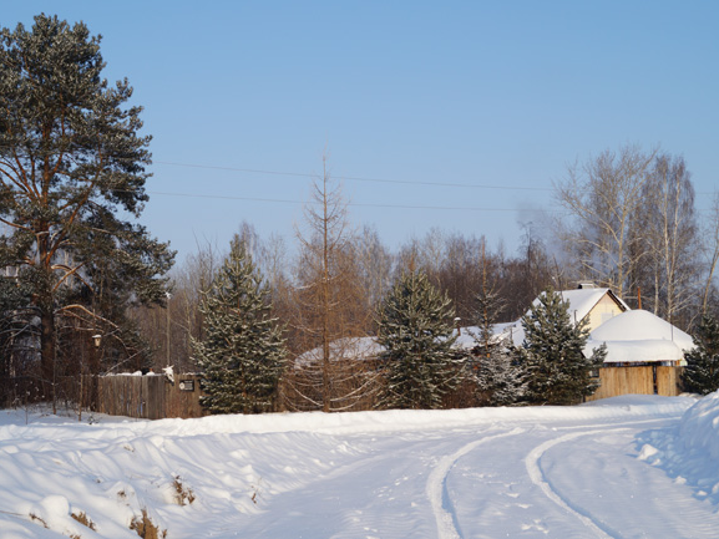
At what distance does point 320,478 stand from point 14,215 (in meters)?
22.0

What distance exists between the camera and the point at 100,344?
30.4 m

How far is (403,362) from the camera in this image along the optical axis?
3013 centimetres

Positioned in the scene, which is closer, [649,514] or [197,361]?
[649,514]

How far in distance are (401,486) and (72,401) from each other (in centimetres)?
2300

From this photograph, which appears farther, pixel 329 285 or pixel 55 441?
pixel 329 285

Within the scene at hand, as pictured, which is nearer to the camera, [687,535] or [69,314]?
[687,535]

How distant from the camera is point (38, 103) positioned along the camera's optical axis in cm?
2850

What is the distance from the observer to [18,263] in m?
28.4

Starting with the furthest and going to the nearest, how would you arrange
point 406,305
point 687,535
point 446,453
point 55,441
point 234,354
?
1. point 406,305
2. point 234,354
3. point 446,453
4. point 55,441
5. point 687,535

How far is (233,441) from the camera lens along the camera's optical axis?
1296 centimetres

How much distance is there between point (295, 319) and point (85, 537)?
21.7 meters

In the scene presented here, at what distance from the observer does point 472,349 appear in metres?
36.9

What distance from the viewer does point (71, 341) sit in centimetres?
3159

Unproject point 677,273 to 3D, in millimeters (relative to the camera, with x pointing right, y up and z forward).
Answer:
(25927, -309, 56351)

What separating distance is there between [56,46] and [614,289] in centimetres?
4273

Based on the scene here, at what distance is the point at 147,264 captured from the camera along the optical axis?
2996cm

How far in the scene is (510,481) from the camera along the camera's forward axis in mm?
11444

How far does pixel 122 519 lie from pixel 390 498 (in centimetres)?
401

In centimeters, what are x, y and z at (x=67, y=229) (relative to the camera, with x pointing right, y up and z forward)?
(-1186, 162, 2803)

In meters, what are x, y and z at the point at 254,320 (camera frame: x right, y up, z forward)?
(-3.98, -1.95, 26.25)

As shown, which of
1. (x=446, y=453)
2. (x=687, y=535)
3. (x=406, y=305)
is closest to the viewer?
(x=687, y=535)

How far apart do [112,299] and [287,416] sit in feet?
38.2
